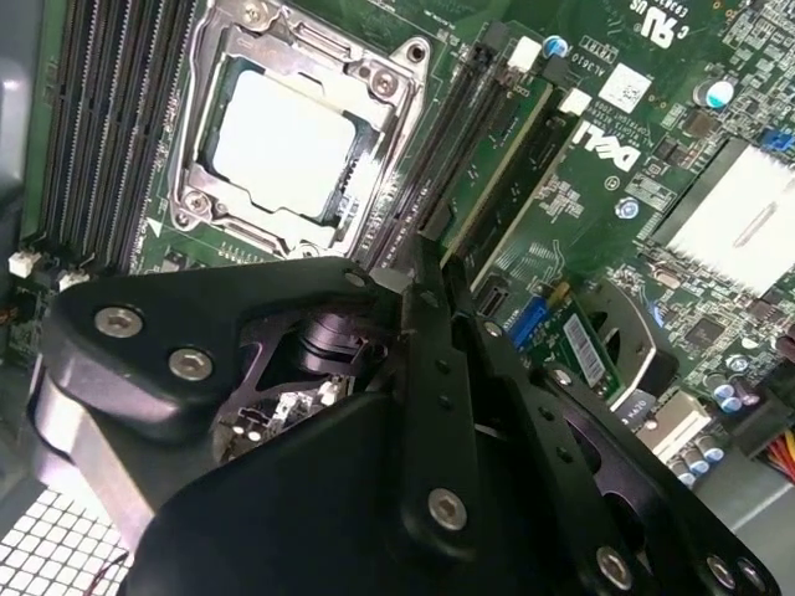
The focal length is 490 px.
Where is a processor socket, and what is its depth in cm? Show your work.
Location: (299, 118)
Endpoints: (187, 108), (397, 159)
Apparent size = √((397 - 187)² + (159 - 108)²) = 216 px
True size ≈ 7.6 cm
Depth = focal length · true size / apparent size = 490 · 7.6 / 216 = 17.2 cm
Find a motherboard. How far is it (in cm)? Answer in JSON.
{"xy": [589, 149], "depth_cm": 17.1}
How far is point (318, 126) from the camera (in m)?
0.168
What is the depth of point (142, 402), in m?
0.065
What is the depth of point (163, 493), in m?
0.063
